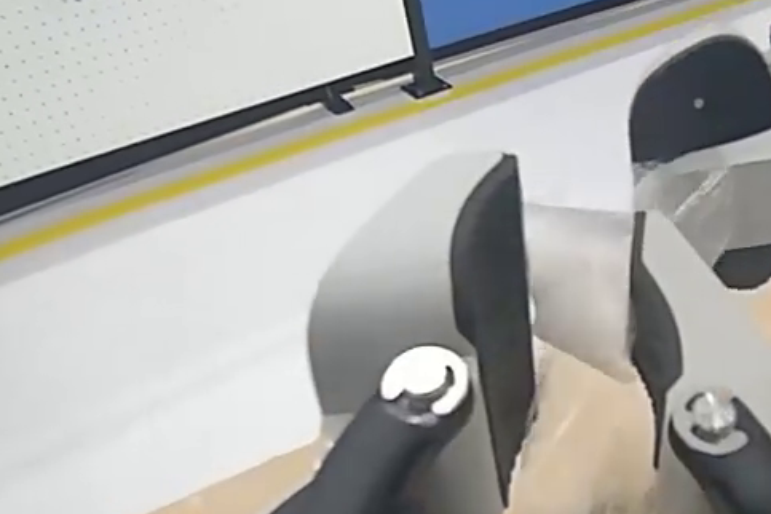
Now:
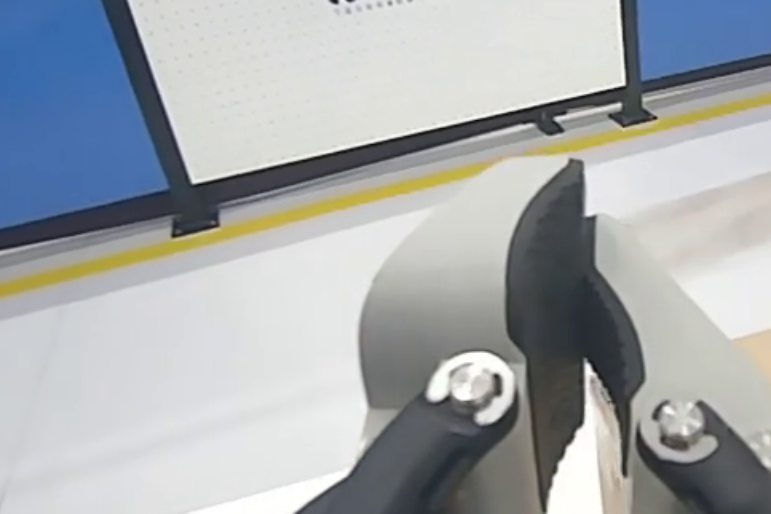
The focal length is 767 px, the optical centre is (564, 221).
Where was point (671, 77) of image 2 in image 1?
[462, 42]
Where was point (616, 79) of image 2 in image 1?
[403, 48]
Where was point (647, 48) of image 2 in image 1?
[428, 15]
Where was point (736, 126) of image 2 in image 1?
[535, 90]
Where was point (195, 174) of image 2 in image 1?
out of view
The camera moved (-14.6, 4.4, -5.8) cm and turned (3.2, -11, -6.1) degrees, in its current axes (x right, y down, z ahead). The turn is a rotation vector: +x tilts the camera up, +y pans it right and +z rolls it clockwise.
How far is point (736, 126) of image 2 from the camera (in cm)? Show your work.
Same point in image 1: (535, 90)
Lens distortion: small
Without the rotation = (535, 90) rotated by (-3.2, 11, 6.1) degrees = (695, 138)
Disparity in x = 695 - 736 = -41 px
Pixels from centre = 695 - 564 = 131 px
Depth = (focal length * move right - pixels from centre * move ahead) / disparity = (767 * (-14.6) - 131 * (-5.8)) / (-41) = (-11198.2 - (-759.8)) / (-41) = -10438.4 / (-41) = 254.6 cm
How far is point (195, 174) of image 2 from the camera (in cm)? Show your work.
Same point in image 1: out of view, so can't triangulate
Depth by eye: about 219.9 cm
